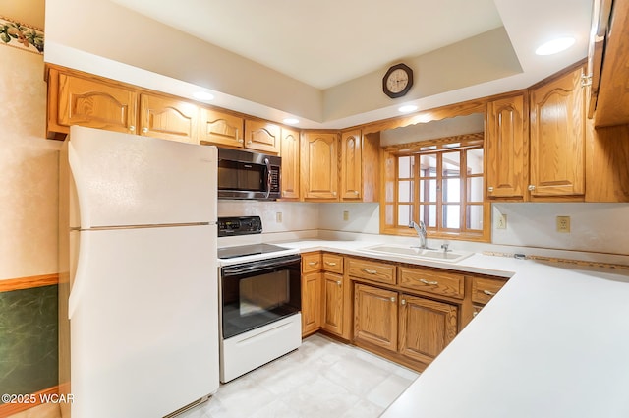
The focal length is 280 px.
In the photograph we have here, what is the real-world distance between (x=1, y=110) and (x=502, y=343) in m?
2.83

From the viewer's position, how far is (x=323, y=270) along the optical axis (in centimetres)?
275

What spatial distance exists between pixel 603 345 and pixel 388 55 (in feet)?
7.10

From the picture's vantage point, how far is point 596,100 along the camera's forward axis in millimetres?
1237

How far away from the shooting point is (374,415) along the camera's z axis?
1.75 metres

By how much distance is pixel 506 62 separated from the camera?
5.81ft

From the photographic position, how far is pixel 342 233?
10.9 ft

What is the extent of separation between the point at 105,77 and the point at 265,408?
2.40m

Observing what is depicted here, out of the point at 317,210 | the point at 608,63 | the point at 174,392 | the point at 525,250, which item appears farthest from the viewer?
the point at 317,210

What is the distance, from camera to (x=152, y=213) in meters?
1.62

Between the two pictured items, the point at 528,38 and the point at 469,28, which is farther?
the point at 469,28

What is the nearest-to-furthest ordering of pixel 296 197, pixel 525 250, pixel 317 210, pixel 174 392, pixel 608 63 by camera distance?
pixel 608 63
pixel 174 392
pixel 525 250
pixel 296 197
pixel 317 210

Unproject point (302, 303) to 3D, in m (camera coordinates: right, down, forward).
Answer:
(-0.12, 0.88, 2.59)

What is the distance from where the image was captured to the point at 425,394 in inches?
21.9

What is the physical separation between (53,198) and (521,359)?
2.64 metres

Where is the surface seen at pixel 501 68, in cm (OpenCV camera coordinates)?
(121, -91, 179)

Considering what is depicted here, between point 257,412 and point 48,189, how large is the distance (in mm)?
2030

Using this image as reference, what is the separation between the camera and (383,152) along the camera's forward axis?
3.04m

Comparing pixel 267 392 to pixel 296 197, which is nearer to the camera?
pixel 267 392

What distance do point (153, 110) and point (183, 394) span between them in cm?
192

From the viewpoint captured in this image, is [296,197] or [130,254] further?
[296,197]

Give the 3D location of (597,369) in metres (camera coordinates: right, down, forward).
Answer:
(0.70, 0.39, 0.68)

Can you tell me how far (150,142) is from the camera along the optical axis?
1623 millimetres
